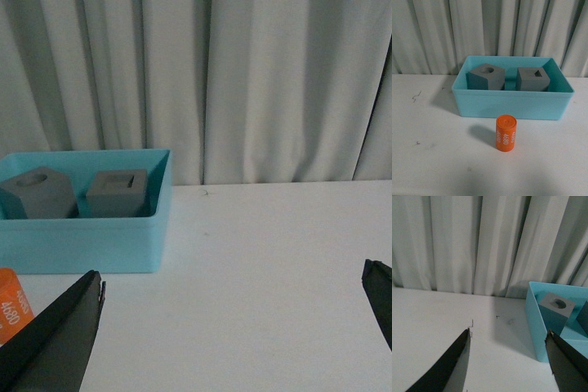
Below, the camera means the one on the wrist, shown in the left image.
Tell me how the hand must move, in its own frame, to be at the orange cylinder at column 1, row 305. I need it in centimeters.

21.4 centimeters to the left, 20.1 centimeters down, 16.6 centimeters forward

